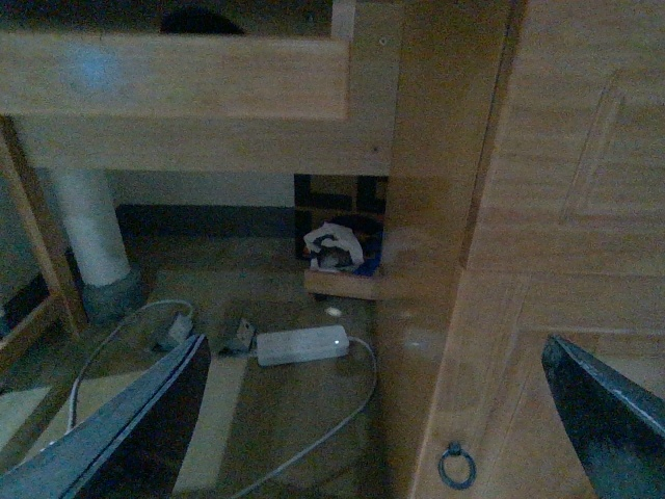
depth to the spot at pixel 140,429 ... 7 cm
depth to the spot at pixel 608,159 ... 30 cm
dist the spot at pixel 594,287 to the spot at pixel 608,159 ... 12 cm
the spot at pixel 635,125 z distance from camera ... 29 cm
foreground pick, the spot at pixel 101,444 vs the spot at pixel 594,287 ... The spot at pixel 101,444
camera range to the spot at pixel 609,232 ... 34 cm
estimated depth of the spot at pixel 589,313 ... 38 cm
